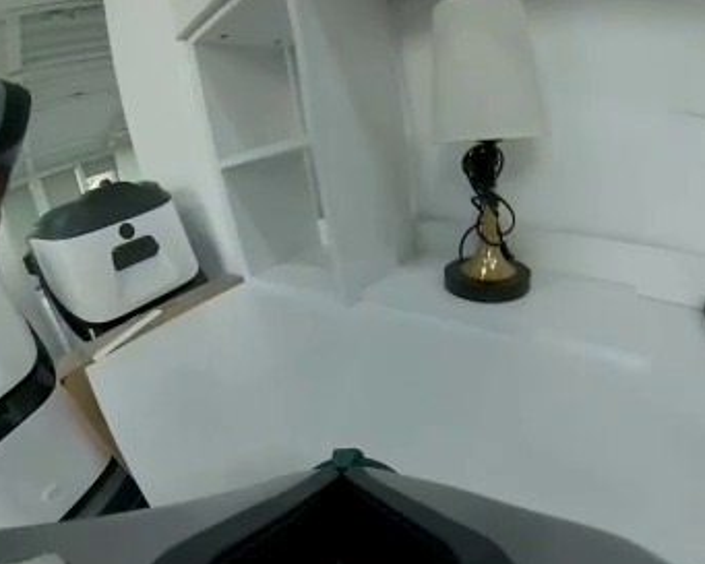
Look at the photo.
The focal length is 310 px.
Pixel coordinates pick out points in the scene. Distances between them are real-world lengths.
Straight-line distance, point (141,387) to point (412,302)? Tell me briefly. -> 401 mm
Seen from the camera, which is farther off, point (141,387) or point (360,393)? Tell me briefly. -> Point (141,387) sits farther back.
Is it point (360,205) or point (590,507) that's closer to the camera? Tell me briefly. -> Point (590,507) is in front.
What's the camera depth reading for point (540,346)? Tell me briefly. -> Around 322 mm.
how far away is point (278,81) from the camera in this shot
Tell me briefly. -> Roughly 619 mm from the viewpoint.
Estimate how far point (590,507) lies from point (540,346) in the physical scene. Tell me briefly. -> Close to 194 mm.
